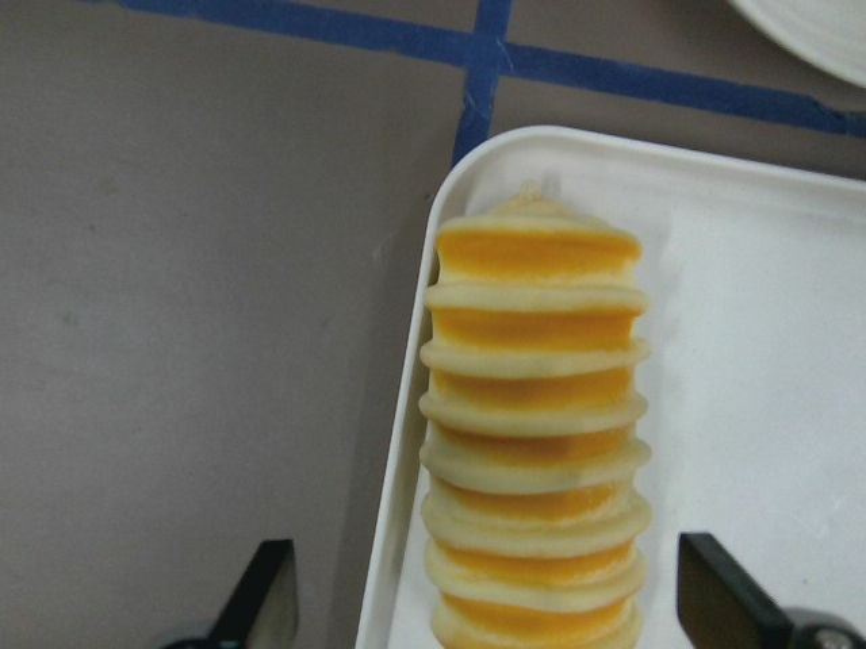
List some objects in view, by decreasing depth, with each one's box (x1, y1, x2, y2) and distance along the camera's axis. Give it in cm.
- white plate: [356, 127, 866, 649]; 20.2 cm
- yellow ridged pastry: [419, 184, 651, 649]; 17.1 cm

